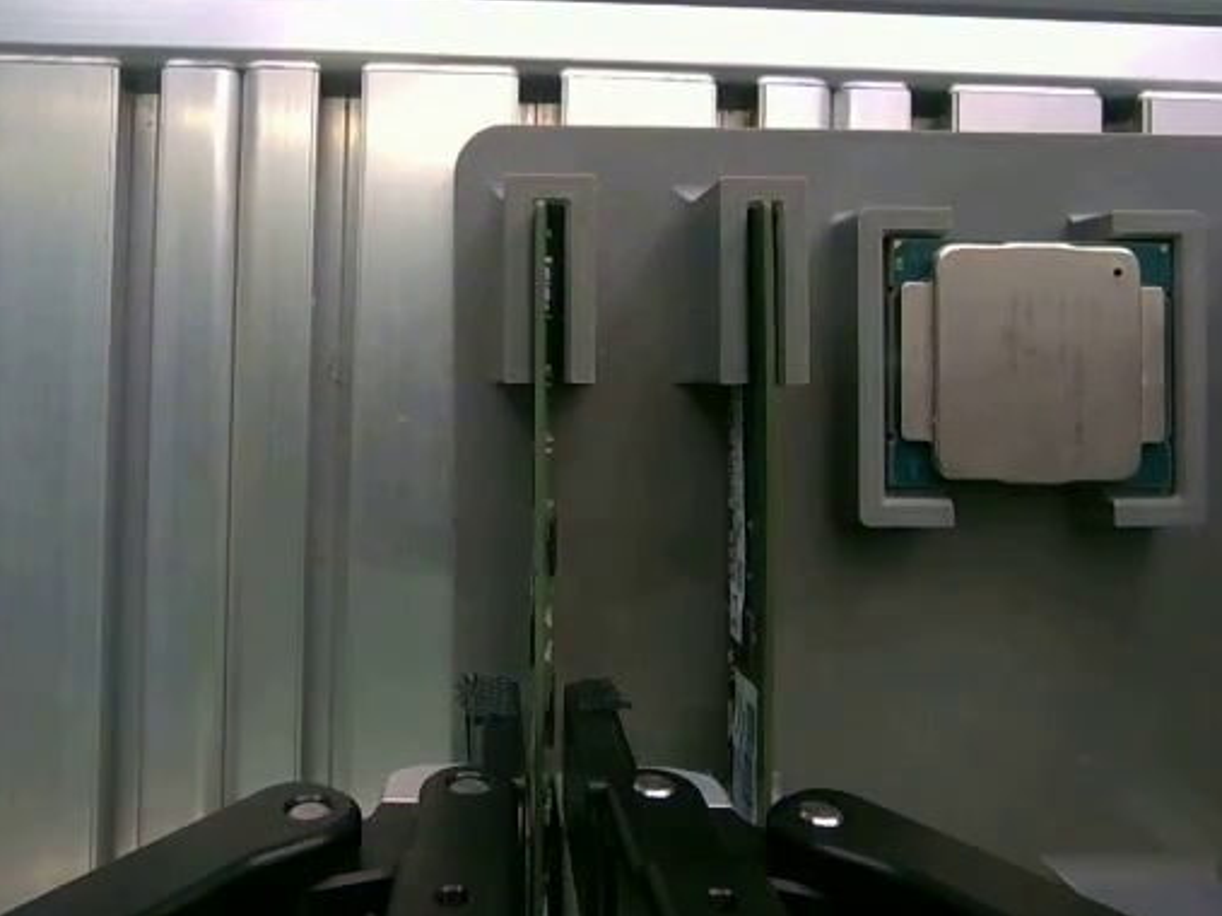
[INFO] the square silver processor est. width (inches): 1.5
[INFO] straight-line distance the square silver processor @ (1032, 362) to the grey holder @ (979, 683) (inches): 2.5
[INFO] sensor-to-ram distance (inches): 6.4
